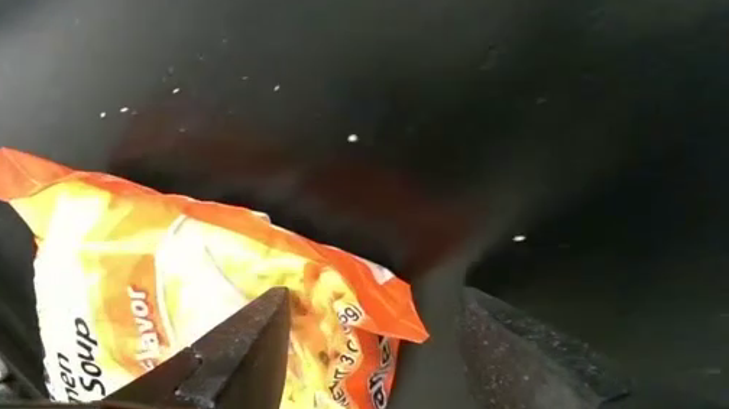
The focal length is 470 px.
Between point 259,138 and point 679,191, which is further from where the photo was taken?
point 259,138

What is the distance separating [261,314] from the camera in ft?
0.28

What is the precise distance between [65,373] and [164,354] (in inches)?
1.40

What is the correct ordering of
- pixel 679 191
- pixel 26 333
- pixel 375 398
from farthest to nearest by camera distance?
pixel 26 333, pixel 375 398, pixel 679 191

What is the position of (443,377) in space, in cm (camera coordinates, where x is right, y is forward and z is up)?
(2.1, 12.6, -4.7)

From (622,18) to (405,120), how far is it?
0.04 metres

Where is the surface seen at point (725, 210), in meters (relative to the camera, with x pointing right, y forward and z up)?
(0.065, 0.089, -0.001)

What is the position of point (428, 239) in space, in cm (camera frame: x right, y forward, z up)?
(1.5, 11.0, -0.8)

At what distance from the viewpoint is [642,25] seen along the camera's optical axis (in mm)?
82

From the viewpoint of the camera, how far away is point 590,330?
0.11 metres

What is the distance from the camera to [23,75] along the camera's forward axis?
129mm

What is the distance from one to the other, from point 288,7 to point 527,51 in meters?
0.05

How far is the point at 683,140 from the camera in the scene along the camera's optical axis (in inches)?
3.40

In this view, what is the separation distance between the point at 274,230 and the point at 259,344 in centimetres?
3.5

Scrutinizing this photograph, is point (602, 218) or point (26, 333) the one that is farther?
point (26, 333)

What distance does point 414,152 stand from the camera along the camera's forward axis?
0.10 metres

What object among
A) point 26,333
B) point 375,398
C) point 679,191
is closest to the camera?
point 679,191

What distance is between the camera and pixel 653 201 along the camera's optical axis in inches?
3.62

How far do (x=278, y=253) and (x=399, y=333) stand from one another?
0.03 metres

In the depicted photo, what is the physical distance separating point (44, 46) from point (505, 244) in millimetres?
130

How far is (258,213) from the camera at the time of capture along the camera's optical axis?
122 mm

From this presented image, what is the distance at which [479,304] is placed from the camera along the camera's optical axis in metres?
0.10
